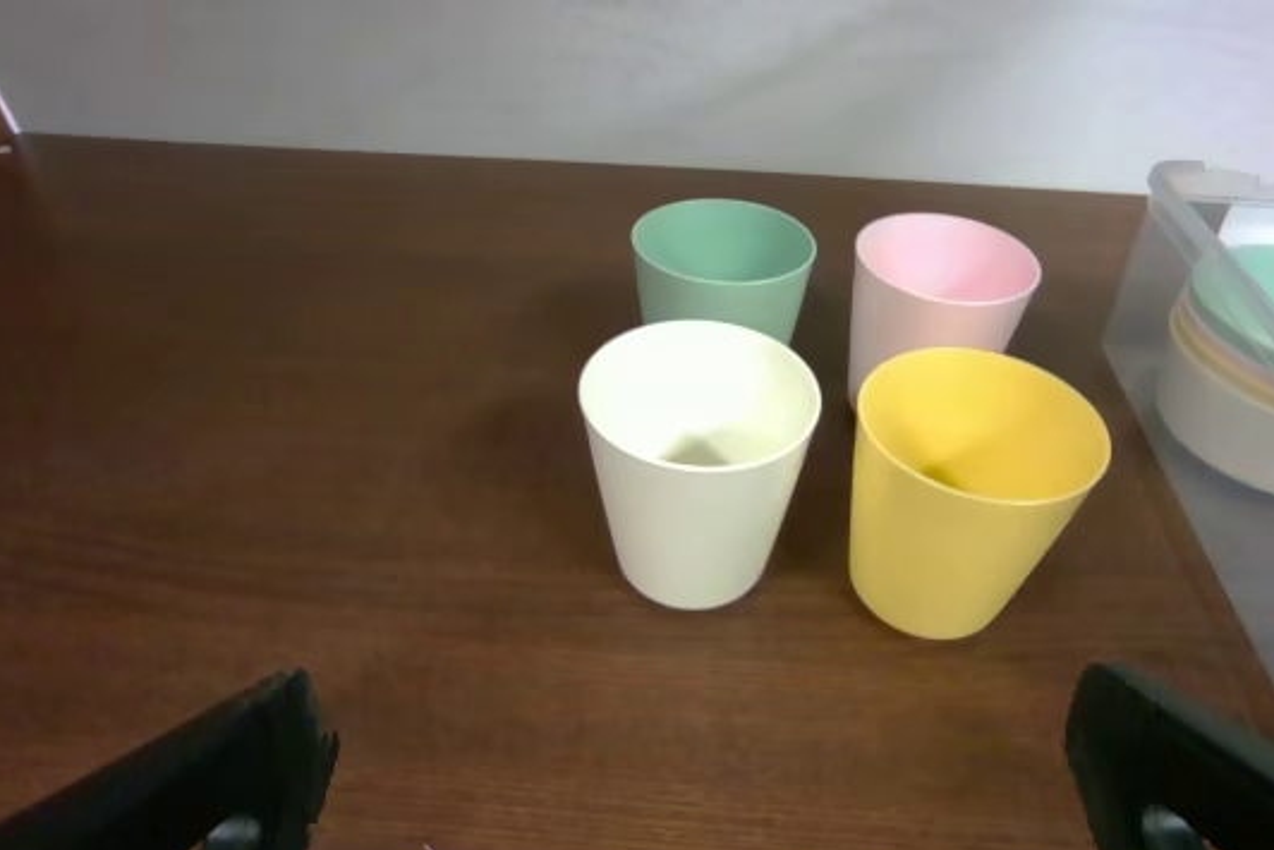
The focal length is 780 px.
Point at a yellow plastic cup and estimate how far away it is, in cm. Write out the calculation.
Location: (983, 439)
Edges: (859, 597), (1029, 365)
Apparent size = √((1029 − 859)² + (597 − 365)²) = 288 px
True size ≈ 10.1 cm
Distance from the camera = focal length × true size / apparent size = 780 × 10.1 / 288 = 27.4 cm
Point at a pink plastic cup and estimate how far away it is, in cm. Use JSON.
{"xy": [947, 274], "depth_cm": 36.0}
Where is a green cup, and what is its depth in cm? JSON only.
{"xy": [722, 250], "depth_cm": 36.7}
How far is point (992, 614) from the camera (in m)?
0.28
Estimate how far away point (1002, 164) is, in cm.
58.4
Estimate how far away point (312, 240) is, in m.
0.49
